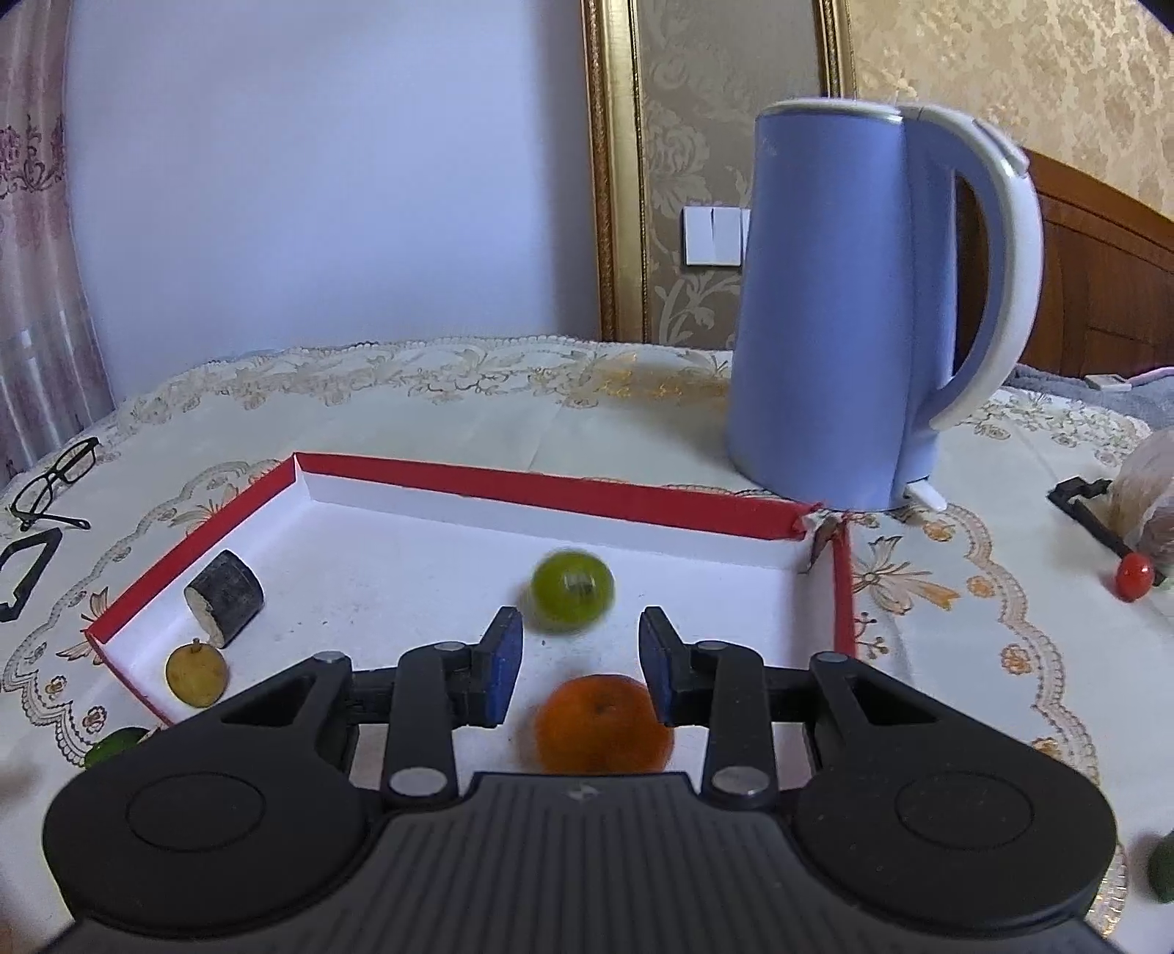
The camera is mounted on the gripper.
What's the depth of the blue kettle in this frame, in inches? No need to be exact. Depth: 10 inches.
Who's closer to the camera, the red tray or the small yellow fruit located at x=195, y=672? The small yellow fruit sits closer.
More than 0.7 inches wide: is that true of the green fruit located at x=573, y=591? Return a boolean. true
